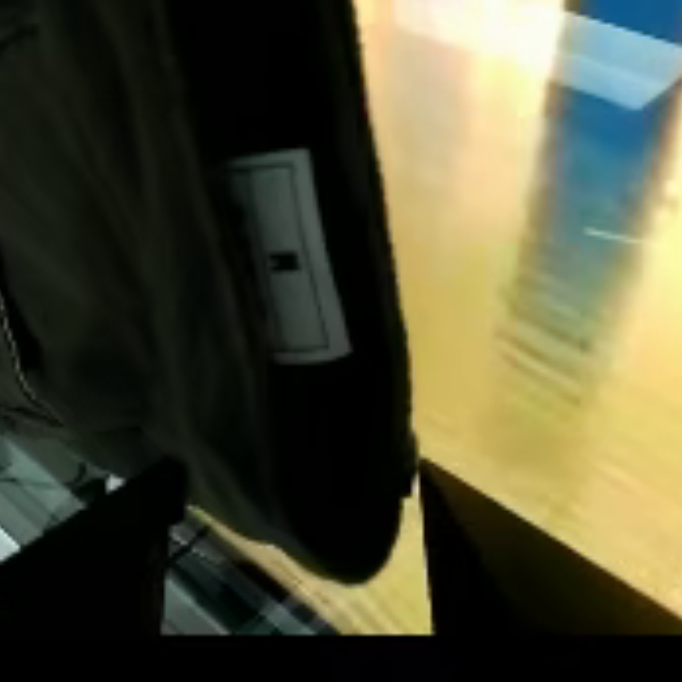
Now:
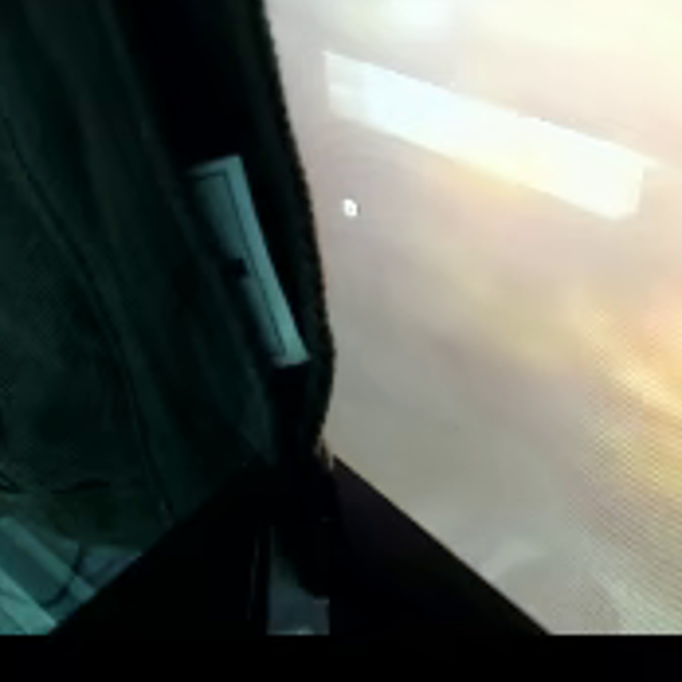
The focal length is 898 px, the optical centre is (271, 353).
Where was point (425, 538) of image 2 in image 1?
on the gripper
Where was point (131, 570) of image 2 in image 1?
on the gripper
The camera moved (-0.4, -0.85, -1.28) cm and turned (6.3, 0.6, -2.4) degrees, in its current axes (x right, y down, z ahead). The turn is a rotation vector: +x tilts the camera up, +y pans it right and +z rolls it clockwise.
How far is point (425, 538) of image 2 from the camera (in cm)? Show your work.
Match in image 1: it moves with the camera, so can't triangulate
Depth ~ 12.7 cm
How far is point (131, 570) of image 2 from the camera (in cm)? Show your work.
Match in image 1: it moves with the camera, so can't triangulate
Depth ~ 11.6 cm
